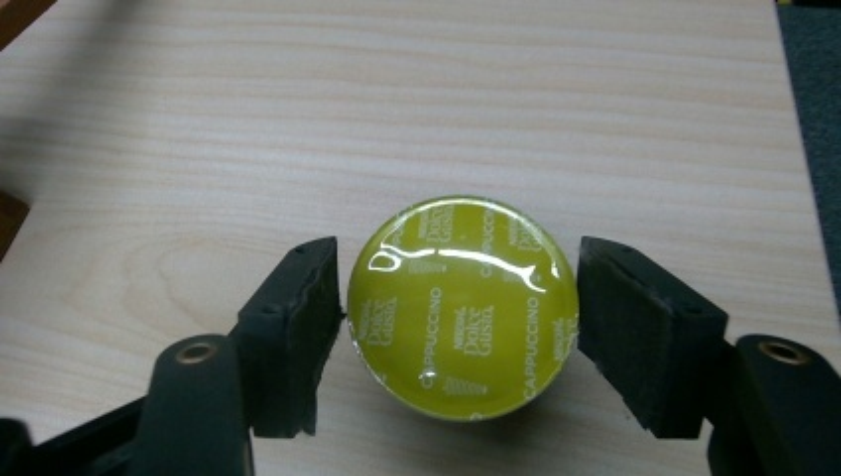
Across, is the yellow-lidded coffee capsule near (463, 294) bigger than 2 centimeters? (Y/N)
Y.
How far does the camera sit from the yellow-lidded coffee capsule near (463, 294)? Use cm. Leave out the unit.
8.5
